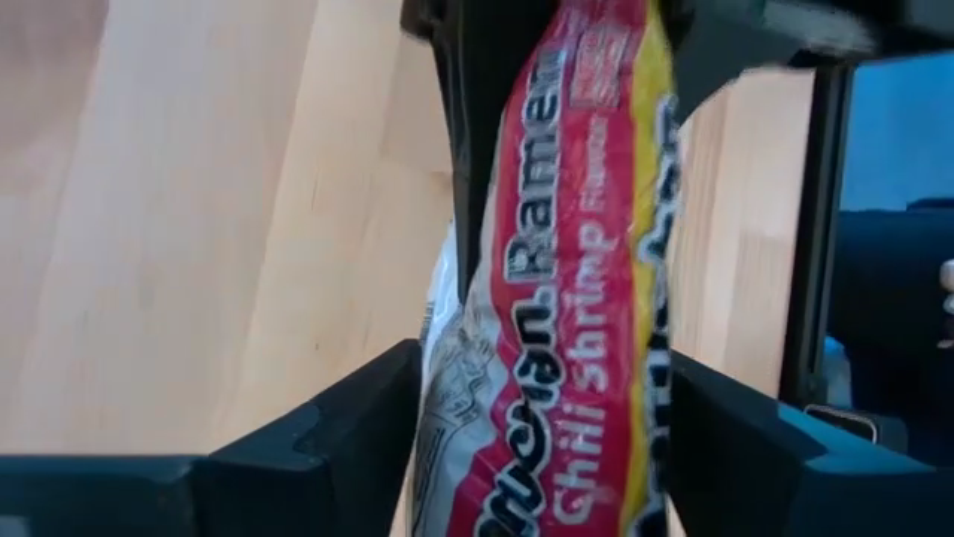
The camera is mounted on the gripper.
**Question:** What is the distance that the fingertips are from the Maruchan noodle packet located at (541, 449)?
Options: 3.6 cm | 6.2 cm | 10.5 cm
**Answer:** 3.6 cm

